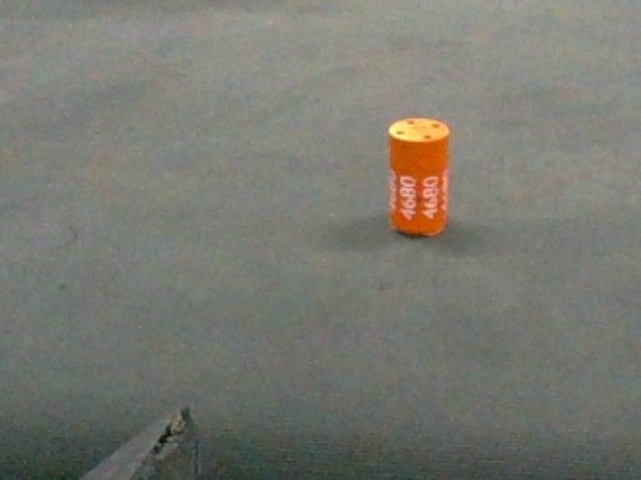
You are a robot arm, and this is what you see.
the orange cap span	91 millimeters
the orange cap width	44 millimeters
the orange cap range from camera	574 millimeters
